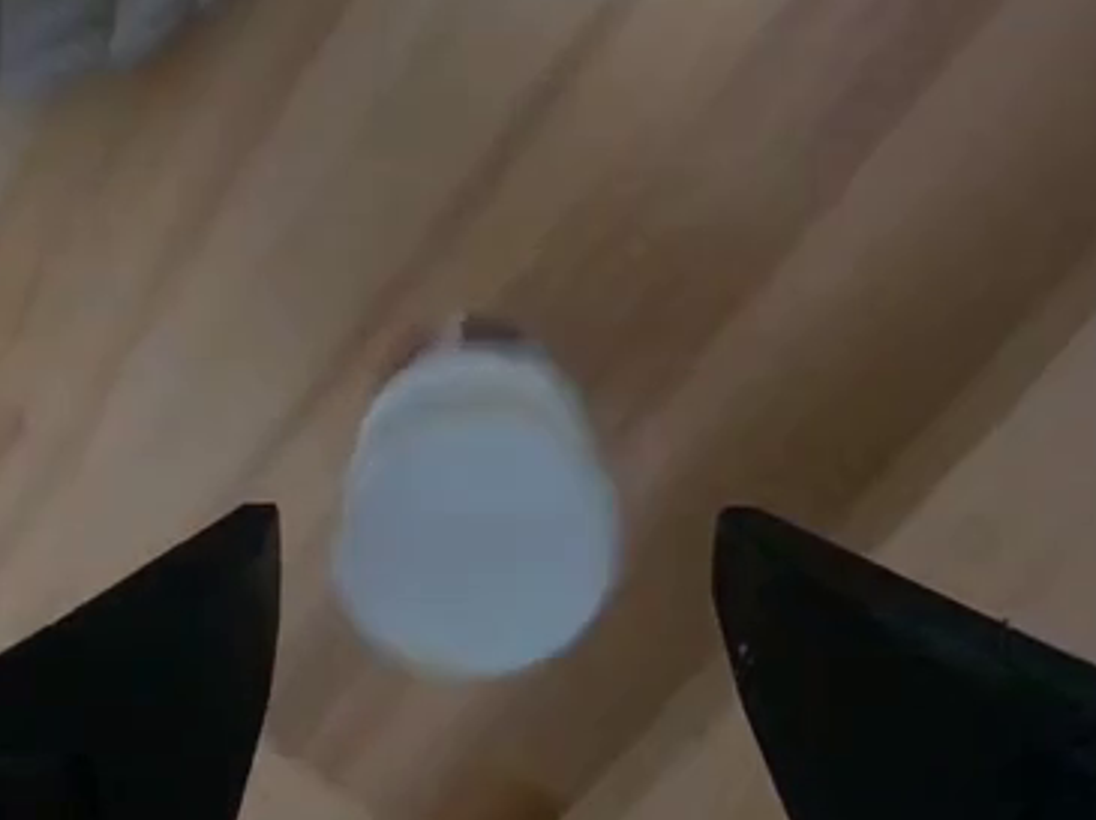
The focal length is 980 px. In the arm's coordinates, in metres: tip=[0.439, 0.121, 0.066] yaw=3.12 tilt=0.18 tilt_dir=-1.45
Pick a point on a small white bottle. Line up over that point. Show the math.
Small white bottle: at (475, 548)
Going straight down, the gripper lands at: (514, 547)
Offset right in the picture ≈ -0.005 m
Offset up in the picture ≈ -0.001 m
Picture right, in the arm's axes = (cos(yaw), sin(yaw)) = (cos(3.12), sin(3.12)) = (-1.000, 0.022)
Picture up, in the arm's axes = (-sin(yaw), cos(yaw)) = (-0.022, -1.000)
Move = offset right × picture right + offset up × picture up = -0.005 × (-1.000, 0.022) + (-0.001) × (-0.022, -1.000) = (0.005, 0.001) m
Goal = tip + move = (0.439, 0.121) + (0.005, 0.001) = (0.444, 0.122) m
Distance to move = √(0.005² + 0.001²) = 0.005 m
Lined up to begin with (within 0.02 m)? 0.005 < 0.02, so yes
